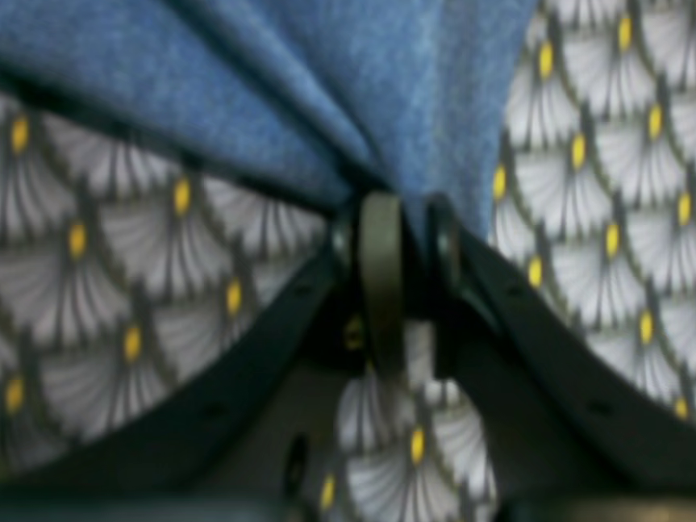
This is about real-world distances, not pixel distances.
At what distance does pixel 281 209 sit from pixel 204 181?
0.82 inches

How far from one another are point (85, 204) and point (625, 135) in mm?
150

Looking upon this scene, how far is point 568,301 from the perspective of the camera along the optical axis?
123 millimetres

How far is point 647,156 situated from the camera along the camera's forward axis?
0.122 meters

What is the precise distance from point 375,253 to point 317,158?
0.118 ft

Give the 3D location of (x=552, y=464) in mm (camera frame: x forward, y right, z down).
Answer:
(60, 29, 29)

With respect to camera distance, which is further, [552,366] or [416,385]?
[416,385]

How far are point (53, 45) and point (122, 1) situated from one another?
18 millimetres

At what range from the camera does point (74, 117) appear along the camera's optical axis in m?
0.119

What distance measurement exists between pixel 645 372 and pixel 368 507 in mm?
91

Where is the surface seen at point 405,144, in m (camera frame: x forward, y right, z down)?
(0.103, 0.014, -0.028)

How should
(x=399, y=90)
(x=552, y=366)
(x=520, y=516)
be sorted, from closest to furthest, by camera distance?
(x=520, y=516), (x=552, y=366), (x=399, y=90)

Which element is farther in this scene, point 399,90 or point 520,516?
point 399,90

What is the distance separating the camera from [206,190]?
0.122 metres

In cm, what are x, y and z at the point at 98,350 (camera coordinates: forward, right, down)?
(12.0, -6.1, 2.2)

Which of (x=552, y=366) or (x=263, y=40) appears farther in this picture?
(x=263, y=40)

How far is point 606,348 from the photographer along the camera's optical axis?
0.123 m

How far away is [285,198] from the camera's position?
0.120 metres

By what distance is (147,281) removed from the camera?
122 mm

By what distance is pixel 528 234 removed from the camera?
123 millimetres

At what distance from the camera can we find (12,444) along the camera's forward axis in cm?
11.9

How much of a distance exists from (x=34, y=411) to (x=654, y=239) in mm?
173

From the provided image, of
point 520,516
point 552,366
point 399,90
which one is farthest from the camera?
point 399,90
